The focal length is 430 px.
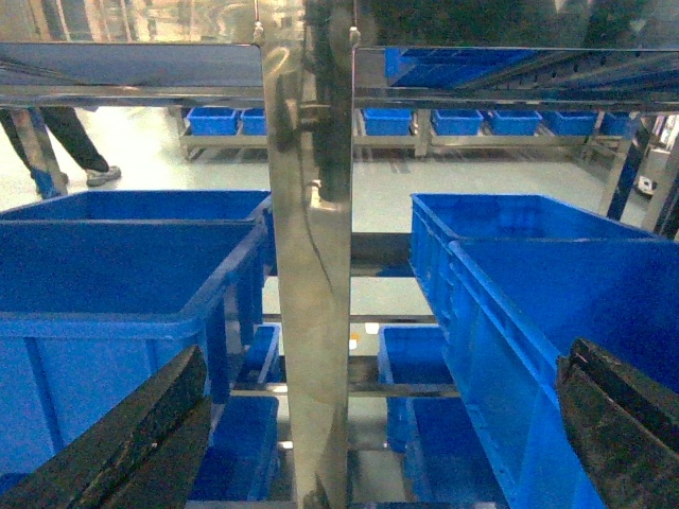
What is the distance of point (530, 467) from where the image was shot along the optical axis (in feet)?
1.138

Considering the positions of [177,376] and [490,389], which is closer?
[177,376]

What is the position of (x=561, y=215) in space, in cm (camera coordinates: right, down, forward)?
(46.1, -10.3, 92.2)

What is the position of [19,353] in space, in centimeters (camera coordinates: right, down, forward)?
(-27.2, 7.5, 35.5)

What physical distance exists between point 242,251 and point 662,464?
0.506 metres

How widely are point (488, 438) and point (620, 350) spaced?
0.331 meters

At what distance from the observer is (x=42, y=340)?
35.4 centimetres

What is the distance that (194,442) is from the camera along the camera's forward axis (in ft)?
0.308

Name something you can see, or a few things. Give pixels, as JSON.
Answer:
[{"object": "steel post", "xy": [308, 265]}]

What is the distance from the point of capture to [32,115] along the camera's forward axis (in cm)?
90.1

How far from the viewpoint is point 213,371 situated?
1.432ft

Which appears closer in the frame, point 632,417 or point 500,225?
point 632,417

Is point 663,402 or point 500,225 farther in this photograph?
point 500,225

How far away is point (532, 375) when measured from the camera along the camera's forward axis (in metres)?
0.350

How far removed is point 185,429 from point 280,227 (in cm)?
13.3

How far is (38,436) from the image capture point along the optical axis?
1.283 feet

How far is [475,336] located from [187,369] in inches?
16.88

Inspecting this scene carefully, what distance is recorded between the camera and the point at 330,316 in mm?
234
